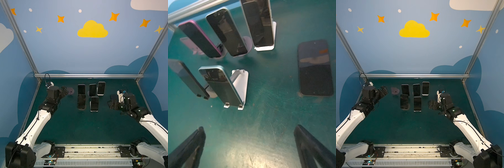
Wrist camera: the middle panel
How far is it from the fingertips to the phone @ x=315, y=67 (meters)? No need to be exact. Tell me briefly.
Right now, the phone @ x=315, y=67 is 0.25 meters from the gripper tips.
